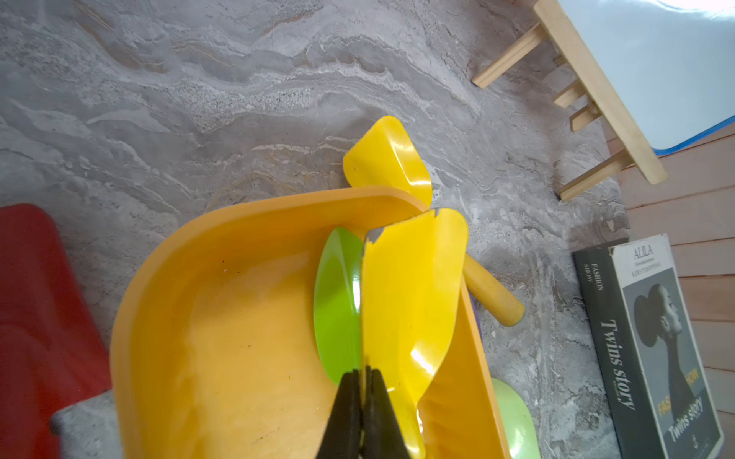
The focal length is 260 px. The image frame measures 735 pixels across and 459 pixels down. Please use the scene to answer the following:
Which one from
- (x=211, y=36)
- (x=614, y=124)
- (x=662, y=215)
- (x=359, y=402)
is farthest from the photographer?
(x=662, y=215)

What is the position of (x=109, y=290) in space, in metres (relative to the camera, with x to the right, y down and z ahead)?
(-0.132, 0.027, 0.135)

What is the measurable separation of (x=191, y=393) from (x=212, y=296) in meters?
0.047

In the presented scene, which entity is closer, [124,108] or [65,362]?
[65,362]

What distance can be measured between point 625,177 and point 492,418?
53.1cm

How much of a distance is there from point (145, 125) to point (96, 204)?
50mm

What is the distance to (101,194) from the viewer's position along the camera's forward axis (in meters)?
0.139

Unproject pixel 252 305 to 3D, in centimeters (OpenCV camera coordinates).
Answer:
(-6.7, 4.1, 16.0)

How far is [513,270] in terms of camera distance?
277mm

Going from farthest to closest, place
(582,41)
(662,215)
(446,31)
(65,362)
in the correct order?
(662,215)
(446,31)
(582,41)
(65,362)

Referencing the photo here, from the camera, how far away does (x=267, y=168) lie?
180 millimetres

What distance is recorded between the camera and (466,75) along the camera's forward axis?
0.959 ft

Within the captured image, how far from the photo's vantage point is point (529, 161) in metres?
0.322

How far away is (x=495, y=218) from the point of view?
277mm

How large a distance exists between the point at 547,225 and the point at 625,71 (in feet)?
0.507

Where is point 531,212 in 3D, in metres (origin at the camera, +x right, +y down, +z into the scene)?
(0.203, -0.024, 0.307)

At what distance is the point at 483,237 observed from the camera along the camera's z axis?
0.265m

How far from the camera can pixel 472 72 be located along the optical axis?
0.980 ft

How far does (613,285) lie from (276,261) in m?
0.374

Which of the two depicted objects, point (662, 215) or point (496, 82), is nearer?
point (496, 82)

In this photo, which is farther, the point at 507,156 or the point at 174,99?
the point at 507,156

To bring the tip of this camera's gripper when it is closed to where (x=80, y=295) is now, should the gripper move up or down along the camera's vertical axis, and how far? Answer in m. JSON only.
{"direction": "up", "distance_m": 0.024}

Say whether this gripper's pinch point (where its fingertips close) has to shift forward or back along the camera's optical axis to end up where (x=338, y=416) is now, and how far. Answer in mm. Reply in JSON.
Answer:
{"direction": "back", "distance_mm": 25}

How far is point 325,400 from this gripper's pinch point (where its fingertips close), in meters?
0.094

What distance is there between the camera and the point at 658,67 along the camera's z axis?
0.231 m

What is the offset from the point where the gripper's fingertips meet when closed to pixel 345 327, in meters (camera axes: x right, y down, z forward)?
(-0.009, 0.001, 0.059)

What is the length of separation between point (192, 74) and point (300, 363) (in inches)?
7.49
